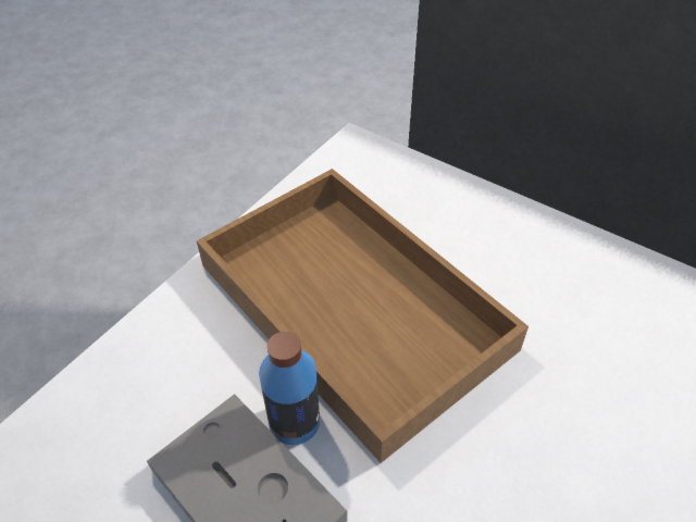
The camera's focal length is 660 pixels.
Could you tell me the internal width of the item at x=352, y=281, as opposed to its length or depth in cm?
19 cm

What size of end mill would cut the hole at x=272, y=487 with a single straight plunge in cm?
3 cm

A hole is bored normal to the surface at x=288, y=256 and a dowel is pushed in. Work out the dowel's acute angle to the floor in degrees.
90 deg

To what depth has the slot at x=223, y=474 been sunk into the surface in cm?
1 cm

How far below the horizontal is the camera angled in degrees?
48 deg

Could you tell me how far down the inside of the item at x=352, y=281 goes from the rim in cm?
4 cm

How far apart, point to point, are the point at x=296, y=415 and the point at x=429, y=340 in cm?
19 cm

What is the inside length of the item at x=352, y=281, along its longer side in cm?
32 cm

